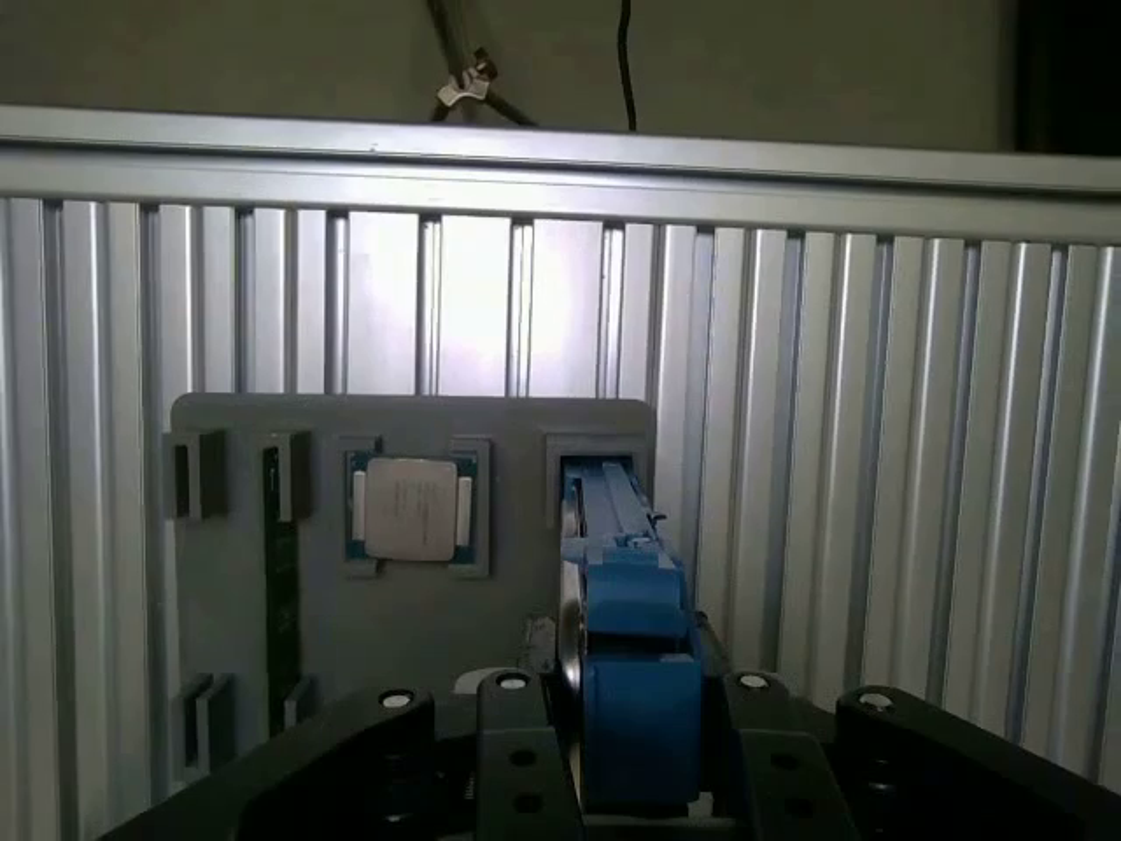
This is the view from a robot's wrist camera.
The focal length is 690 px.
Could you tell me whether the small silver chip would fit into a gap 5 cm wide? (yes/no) yes
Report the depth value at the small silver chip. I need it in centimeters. 28.3 cm
